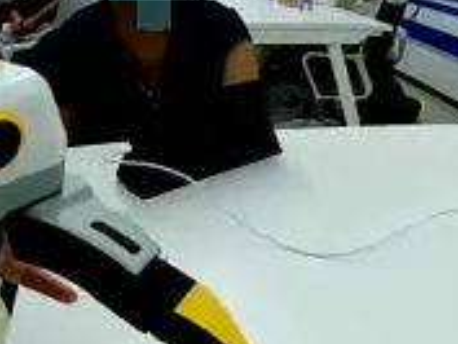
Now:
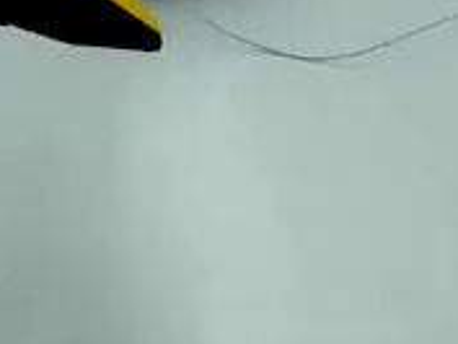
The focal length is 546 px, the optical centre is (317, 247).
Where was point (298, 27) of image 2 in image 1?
[310, 225]
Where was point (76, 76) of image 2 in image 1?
hidden
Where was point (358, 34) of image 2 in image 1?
[356, 231]
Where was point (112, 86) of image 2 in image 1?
hidden
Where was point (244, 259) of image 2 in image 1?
out of view
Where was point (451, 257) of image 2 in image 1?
out of view
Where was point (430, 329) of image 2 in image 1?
out of view
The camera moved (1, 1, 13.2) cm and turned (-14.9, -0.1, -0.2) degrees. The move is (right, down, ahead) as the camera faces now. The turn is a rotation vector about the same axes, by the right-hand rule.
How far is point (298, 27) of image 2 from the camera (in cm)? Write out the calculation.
Same point in image 1: (310, 225)
Lens distortion: too large to triangulate
Depth by eye ≈ 42.7 cm
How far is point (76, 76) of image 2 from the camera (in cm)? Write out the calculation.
Same point in image 1: hidden, so can't triangulate
Depth by eye ≈ 35.7 cm
